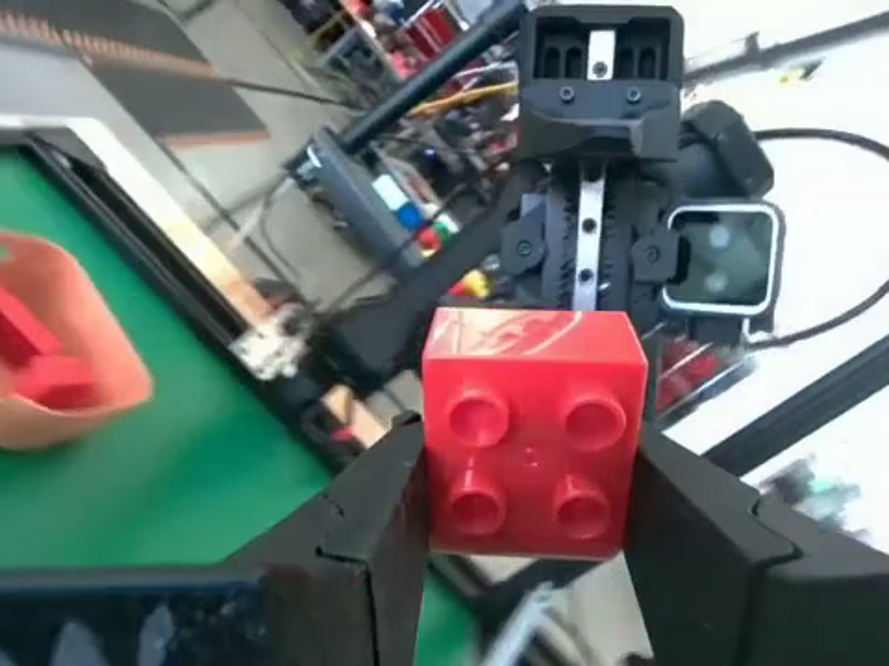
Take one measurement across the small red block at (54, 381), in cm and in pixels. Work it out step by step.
Physical size ~ 3.5 cm
Edge pixels: (54, 356), (54, 407)
Size in the image = 407 - 356 = 51 px
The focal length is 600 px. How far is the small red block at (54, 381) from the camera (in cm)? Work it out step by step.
Depth = focal length * physical size / size in the image = 600 * 3.5 / 51 = 41.2 cm
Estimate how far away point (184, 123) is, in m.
2.985
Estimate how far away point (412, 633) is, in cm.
8.2
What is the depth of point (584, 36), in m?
0.234
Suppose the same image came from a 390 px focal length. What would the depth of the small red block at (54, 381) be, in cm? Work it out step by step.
Depth = focal length * physical size / size in the image = 390 * 3.5 / 51 = 26.8 cm
